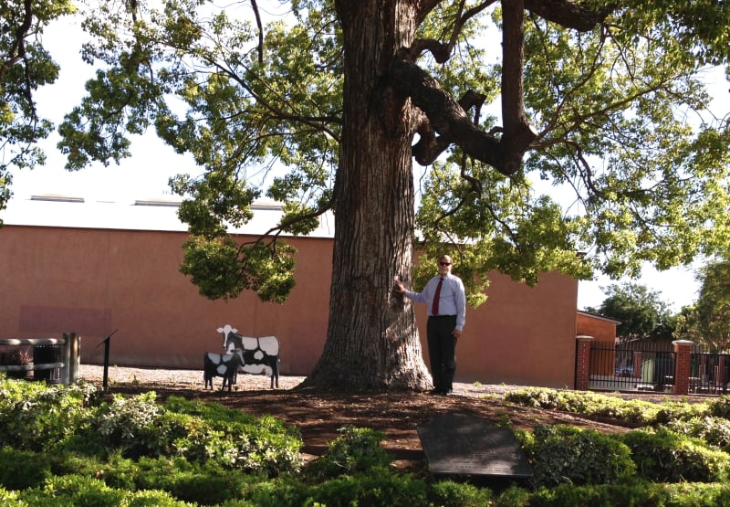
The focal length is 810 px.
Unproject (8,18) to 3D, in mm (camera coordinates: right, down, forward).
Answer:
(-6451, -4246, 14695)

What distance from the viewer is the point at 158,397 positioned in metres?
9.00

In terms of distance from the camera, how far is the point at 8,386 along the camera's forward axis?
689 cm

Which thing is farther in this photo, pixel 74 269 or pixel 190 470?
pixel 74 269

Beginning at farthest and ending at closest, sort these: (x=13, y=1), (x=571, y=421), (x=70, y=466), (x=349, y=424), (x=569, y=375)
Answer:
(x=569, y=375), (x=13, y=1), (x=571, y=421), (x=349, y=424), (x=70, y=466)

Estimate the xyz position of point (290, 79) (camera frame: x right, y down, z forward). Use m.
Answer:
(-1.45, -3.39, 15.80)

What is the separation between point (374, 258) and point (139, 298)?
45.9 ft

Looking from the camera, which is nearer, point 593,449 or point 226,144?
point 593,449

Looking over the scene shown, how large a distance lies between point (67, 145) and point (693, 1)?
11009 millimetres

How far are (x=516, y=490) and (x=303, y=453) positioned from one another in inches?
72.3

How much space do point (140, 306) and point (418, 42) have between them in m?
14.1

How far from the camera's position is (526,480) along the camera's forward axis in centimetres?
619

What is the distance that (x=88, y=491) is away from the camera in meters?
4.79

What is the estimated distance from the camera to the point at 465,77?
55.7 ft

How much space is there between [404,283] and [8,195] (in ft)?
27.4

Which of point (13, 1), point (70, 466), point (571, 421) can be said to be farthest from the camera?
point (13, 1)

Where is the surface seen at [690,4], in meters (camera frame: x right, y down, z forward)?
(3.00, -2.30, 7.48)

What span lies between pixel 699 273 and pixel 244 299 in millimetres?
25642

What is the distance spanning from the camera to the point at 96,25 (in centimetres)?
1480

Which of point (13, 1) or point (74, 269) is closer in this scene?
point (13, 1)

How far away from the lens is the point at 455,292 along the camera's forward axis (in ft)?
31.2

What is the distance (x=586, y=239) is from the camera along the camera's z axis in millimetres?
14875

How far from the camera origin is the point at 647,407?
11.1 m
